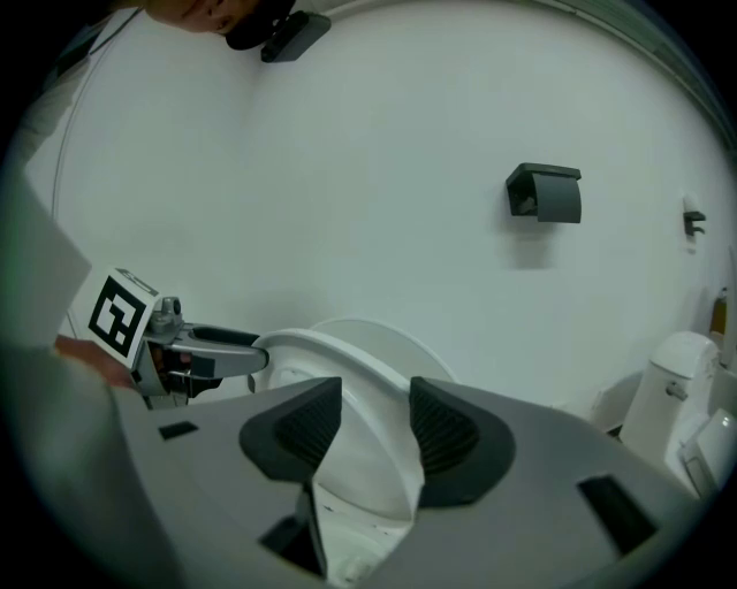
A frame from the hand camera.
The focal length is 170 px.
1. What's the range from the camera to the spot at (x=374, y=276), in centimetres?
Its depth is about 49.7 cm.
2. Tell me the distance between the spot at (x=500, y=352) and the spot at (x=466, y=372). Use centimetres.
Straight line: 11.3 cm.
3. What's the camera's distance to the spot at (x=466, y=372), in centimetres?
45.4 cm.
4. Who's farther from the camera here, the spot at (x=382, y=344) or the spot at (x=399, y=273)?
The spot at (x=399, y=273), I'd say.
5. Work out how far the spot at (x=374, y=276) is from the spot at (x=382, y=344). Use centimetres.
The distance is about 31.0 cm.
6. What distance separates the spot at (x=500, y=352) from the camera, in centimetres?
About 41.6 cm.
